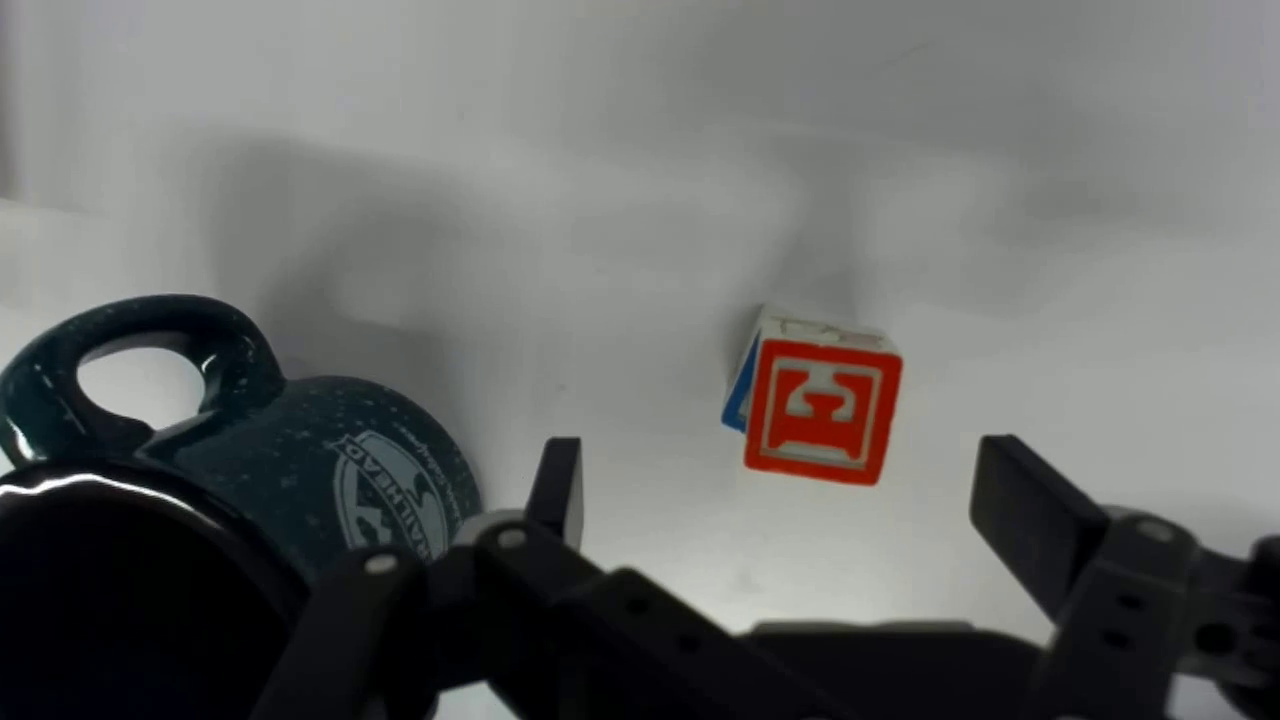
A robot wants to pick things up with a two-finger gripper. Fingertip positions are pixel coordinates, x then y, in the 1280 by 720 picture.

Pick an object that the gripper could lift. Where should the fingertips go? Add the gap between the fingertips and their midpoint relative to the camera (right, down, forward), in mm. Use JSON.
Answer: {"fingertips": [[709, 359], [920, 394]], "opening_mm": 53, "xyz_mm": [43, 3, 186]}

